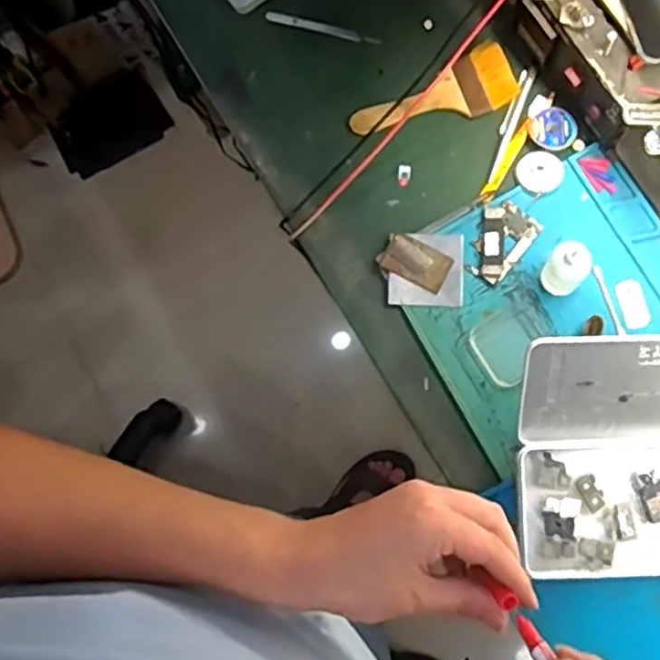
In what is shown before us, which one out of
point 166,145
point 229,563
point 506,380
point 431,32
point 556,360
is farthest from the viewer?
point 166,145

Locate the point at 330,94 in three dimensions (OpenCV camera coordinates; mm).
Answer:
(2, -232, 685)

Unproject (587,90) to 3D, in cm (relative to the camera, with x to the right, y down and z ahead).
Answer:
(23.3, -21.7, 59.6)

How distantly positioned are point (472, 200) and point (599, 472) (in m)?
0.268

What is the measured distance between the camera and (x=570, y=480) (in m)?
0.559

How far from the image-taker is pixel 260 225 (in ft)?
5.192

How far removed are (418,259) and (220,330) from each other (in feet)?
3.377

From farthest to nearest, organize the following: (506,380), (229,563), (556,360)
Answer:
1. (506,380)
2. (556,360)
3. (229,563)

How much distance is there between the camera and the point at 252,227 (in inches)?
62.31

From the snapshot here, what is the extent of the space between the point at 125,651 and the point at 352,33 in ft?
1.870

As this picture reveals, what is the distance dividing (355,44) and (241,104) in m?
0.128

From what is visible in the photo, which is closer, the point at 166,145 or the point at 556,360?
the point at 556,360

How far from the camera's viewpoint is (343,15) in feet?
2.297

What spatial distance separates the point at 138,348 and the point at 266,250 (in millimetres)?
338

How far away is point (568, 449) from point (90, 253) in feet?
4.044

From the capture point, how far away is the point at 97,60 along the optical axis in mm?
1462

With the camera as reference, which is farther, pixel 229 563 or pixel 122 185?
pixel 122 185

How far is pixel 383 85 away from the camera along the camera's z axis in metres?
0.677

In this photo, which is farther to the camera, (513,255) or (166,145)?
(166,145)

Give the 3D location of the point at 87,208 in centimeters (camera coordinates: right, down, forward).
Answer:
(-48.9, -25.7, 154.5)

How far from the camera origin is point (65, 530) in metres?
0.406

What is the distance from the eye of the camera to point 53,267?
1.545 meters

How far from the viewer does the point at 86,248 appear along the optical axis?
1552 millimetres
